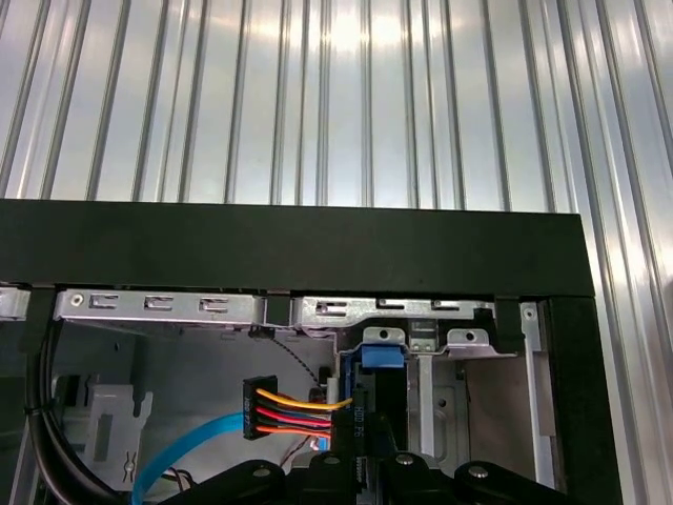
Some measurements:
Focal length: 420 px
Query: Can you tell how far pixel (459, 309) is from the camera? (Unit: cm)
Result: 16.5 centimetres
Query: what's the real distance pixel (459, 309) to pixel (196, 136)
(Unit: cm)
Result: 30.5 centimetres
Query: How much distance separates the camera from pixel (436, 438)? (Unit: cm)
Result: 30.8 centimetres
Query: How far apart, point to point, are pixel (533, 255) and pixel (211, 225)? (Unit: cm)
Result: 13.0 centimetres
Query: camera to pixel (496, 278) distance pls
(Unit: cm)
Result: 16.4 centimetres
